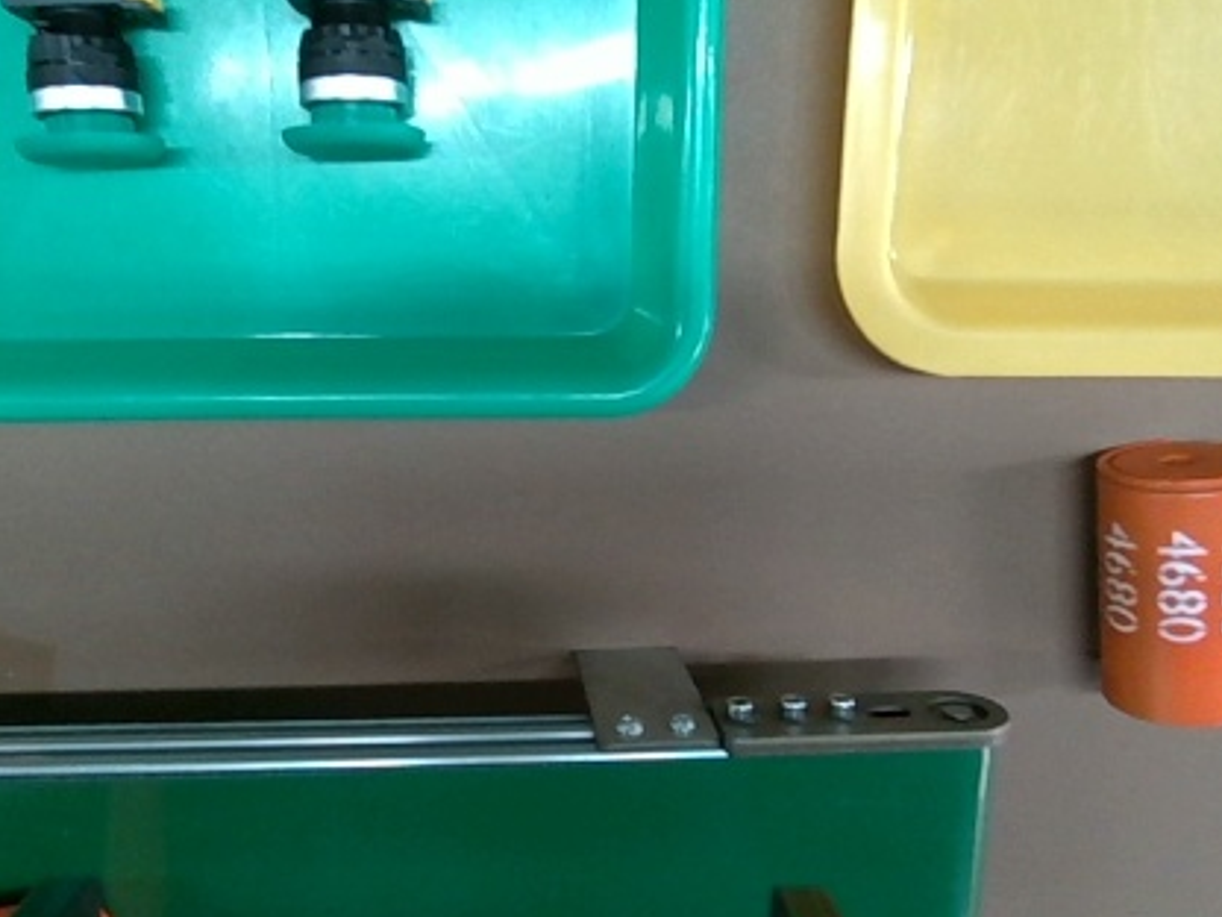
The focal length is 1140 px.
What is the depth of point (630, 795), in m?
0.313
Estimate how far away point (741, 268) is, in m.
0.341
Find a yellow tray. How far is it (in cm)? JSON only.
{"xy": [1150, 86], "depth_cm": 33.0}
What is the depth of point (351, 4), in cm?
29.9
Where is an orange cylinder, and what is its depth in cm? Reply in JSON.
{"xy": [1176, 504], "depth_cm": 33.0}
